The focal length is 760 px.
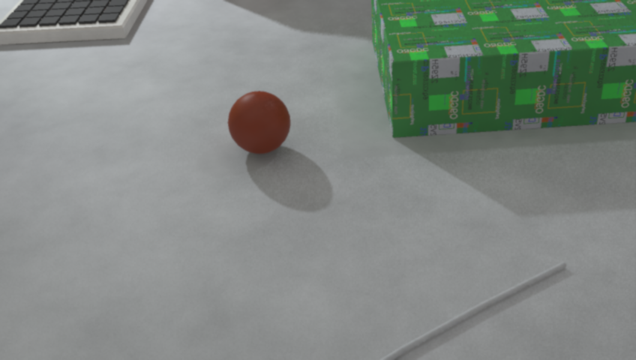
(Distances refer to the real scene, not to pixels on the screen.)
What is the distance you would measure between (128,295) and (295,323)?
96 mm

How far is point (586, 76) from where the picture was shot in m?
0.507

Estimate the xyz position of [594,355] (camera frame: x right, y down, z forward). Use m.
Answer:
(0.129, 0.082, 0.354)

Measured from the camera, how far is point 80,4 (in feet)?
2.464

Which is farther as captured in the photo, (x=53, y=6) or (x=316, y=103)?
(x=53, y=6)

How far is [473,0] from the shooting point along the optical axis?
22.87 inches

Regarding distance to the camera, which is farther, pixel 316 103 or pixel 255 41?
pixel 255 41

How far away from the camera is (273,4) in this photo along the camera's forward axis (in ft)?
2.512

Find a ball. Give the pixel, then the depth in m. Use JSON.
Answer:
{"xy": [259, 122], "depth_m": 0.496}

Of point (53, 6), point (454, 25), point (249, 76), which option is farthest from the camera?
point (53, 6)

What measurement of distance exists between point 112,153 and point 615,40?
354mm

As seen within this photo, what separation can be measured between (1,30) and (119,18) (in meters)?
0.111

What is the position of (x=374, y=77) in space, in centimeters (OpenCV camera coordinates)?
(4.6, -8.3, 61.2)

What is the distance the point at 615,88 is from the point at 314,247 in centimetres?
24.0

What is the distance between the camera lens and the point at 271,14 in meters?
0.742

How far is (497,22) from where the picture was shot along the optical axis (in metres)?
0.542

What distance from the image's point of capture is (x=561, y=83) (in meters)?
0.510

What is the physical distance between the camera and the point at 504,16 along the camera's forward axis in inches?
21.66
